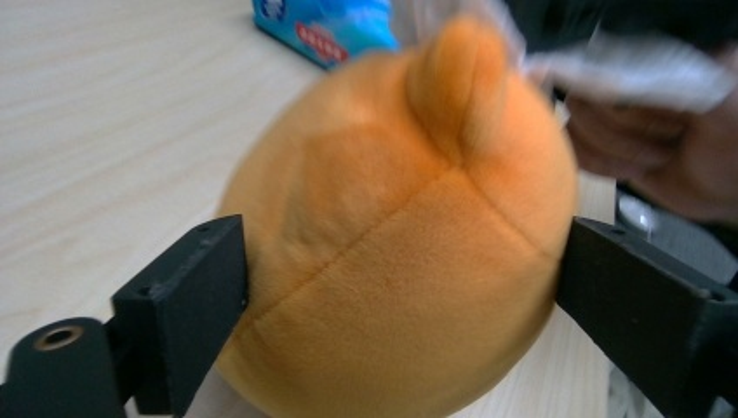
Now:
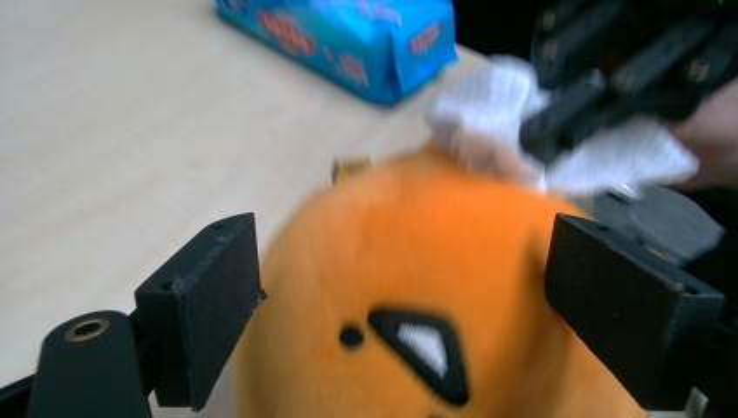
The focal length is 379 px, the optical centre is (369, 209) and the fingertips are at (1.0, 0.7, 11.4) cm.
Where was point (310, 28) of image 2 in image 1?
[345, 40]
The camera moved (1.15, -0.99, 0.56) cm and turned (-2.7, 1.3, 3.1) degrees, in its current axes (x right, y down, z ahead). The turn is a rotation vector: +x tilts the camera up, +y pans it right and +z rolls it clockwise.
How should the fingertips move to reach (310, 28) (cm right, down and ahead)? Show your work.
Match in image 1: (345, 40)
Lens distortion: small
Without the rotation = (345, 40) rotated by (2.7, -1.3, -3.1) degrees = (326, 20)
Disparity in x = 326 - 310 = 16 px
Pixels from centre = 326 - 369 = -43 px
Depth = (focal length × move right - pixels from centre × move ahead) / disparity = (379 × 1.15 - (-43) × 0.56) / 16 = (435.85 - (-24.08)) / 16 = 459.93 / 16 = 28.7 cm
Right of the camera = (x - centre x) × depth / focal length = (310 - 369) × 28.7 / 379 = -4.5 cm
Down from the camera = (y - centre y) × depth / focal length = (28 - 209) × 28.7 / 379 = -13.7 cm
From the fingertips = (right, down, depth) - fingertips = (-4.5, -13.7, 28.7) - (1.0, 0.7, 11.4) = (-5.5, -14.4, 17.3) cm
Between the fingers? no
